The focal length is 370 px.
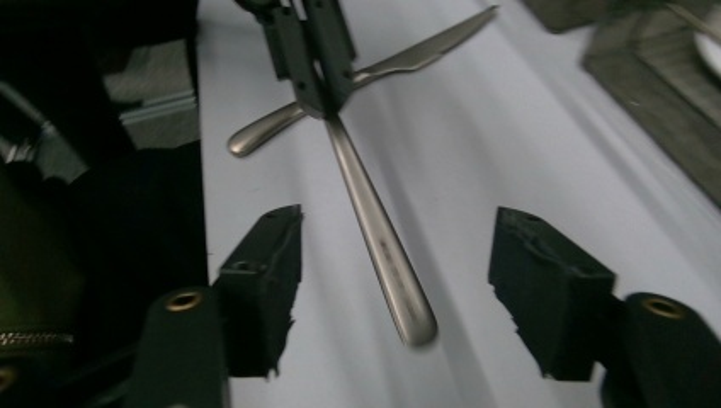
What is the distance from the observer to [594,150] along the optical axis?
0.216m

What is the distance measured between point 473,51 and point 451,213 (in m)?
0.139

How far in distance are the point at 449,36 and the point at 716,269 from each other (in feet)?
0.698

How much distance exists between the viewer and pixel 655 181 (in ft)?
0.659

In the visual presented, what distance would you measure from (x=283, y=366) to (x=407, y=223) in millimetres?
95

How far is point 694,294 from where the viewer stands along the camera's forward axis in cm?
16.9

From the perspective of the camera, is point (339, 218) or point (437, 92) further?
point (437, 92)

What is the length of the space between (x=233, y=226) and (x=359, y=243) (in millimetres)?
75

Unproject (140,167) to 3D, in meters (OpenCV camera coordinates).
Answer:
(-0.188, -0.031, 0.315)

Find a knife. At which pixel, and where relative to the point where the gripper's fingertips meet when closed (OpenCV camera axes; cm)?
(400, 58), offset (2.1, -11.3, 15.7)

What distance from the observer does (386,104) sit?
25.3cm

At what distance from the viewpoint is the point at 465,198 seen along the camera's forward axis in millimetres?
209

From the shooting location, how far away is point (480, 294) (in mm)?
180

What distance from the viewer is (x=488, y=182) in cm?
21.2

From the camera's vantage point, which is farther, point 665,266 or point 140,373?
point 665,266

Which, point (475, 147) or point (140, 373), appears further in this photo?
point (475, 147)

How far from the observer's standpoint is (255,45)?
30.2 cm

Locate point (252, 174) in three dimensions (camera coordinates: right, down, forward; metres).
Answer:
(-0.068, -0.019, 0.233)
